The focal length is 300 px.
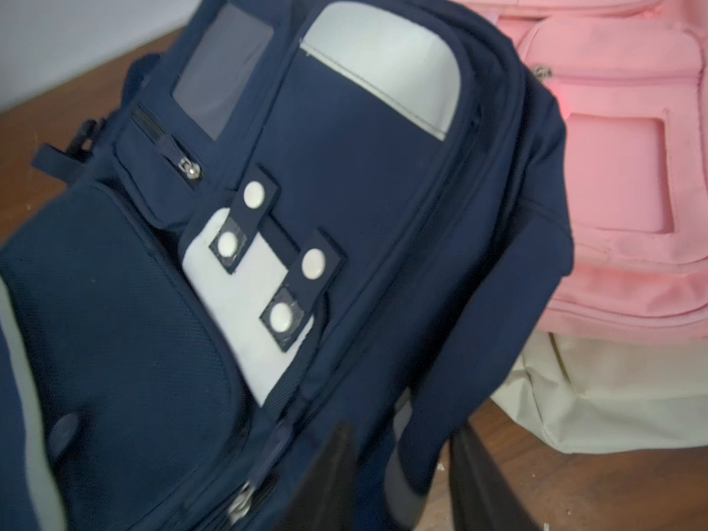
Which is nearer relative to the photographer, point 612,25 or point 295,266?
point 295,266

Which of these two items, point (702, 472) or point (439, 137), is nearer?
point (439, 137)

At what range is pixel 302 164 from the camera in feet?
0.468

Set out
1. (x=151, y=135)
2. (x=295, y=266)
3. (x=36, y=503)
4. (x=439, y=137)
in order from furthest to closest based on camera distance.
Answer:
(x=151, y=135)
(x=36, y=503)
(x=295, y=266)
(x=439, y=137)

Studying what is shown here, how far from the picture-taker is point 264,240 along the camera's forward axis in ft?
0.490

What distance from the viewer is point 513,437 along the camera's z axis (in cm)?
21.2

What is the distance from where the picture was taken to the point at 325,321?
0.123m

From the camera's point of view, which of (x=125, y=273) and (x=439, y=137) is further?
(x=125, y=273)

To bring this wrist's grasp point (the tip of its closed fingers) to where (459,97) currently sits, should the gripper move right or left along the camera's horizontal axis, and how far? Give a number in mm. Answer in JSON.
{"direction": "right", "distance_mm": 29}

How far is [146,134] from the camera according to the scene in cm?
21.9

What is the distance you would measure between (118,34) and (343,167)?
458 millimetres

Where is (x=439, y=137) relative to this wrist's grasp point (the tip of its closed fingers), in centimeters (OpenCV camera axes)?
(2.3, -9.4, 1.2)

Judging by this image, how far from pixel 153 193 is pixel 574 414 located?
306 millimetres

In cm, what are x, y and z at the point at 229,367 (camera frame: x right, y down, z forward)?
(-6.1, 4.7, 15.4)

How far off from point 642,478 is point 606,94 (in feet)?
0.797

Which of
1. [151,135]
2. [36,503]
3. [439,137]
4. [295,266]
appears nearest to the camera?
[439,137]

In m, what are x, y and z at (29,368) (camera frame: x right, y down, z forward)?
(-0.201, 0.060, 0.205)

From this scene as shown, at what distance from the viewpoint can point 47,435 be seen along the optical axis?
186 mm

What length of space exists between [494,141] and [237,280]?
0.131 metres

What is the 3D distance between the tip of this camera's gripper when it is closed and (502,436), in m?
0.171

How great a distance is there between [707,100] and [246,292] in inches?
11.44

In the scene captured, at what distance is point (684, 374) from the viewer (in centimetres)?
16.0

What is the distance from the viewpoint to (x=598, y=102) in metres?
0.189

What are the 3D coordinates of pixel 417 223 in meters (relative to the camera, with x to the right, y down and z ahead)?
(0.023, -0.014, 0.105)

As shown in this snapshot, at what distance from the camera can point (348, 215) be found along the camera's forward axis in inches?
4.95

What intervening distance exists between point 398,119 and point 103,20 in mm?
479

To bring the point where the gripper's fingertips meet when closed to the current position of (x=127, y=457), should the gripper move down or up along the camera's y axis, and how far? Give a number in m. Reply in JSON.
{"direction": "down", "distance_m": 0.044}
